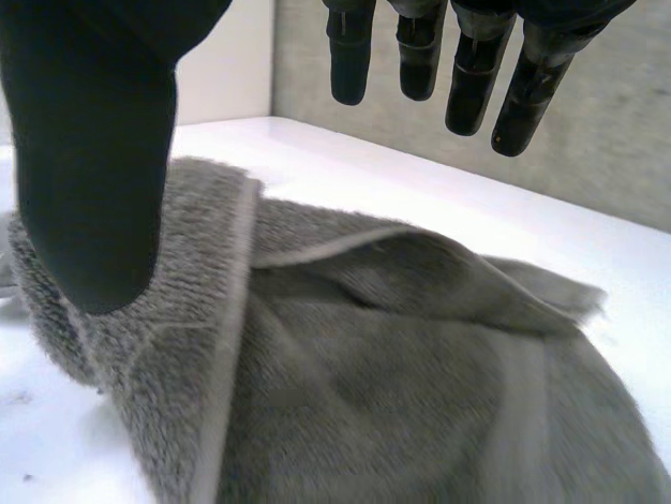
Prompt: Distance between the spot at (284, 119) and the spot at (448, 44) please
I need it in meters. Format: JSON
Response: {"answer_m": 0.398}

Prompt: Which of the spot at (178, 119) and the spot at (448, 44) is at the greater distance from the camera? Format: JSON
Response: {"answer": "spot at (178, 119)"}

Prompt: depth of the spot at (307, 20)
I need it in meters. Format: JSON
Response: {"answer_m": 0.842}

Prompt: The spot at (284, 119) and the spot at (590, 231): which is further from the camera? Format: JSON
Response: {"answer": "spot at (284, 119)"}

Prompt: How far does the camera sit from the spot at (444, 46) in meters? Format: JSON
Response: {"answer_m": 0.686}

